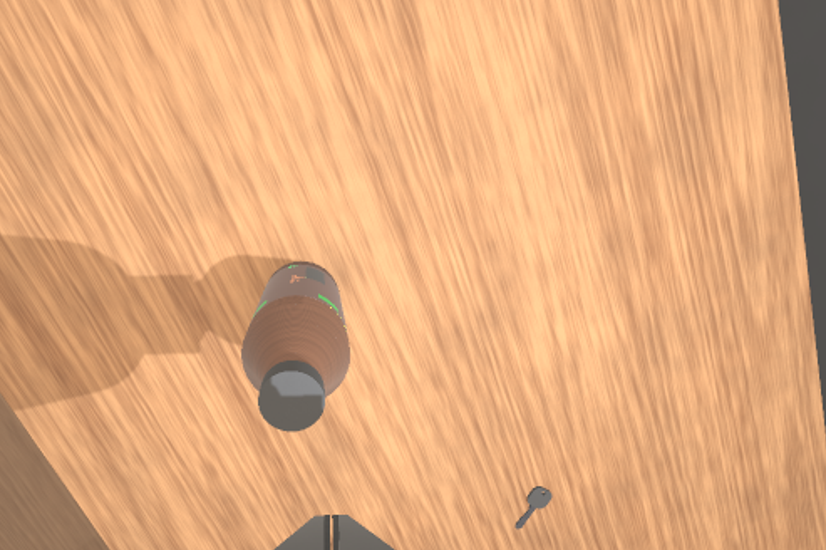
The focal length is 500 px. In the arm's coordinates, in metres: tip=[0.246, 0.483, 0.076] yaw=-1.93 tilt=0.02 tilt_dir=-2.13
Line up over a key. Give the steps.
Key: pixel (535, 502)
Spot straight below the gripper: (325, 384)
Error right in the image ≈ 0.199 m
Error up in the image ≈ -0.199 m
Image right, in the arm's axes = (cos(yaw), sin(yaw)) = (cos(-1.93), sin(-1.93)) = (-0.352, -0.936)
Image up, in the arm's axes = (-sin(yaw), cos(yaw)) = (0.936, -0.352)
Move = error right * image right + error up * image up = 0.199 * (-0.352, -0.936) + (-0.199) * (0.936, -0.352) = (-0.256, -0.116) m
New position = tip + move = (0.246, 0.483) + (-0.256, -0.116) = (-0.010, 0.367) m
Distance to move = sqrt((-0.256)^2 + (-0.116)^2) = 0.281 m
Lined up before moving (within 0.02 m)? 0.281 >= 0.02, so no
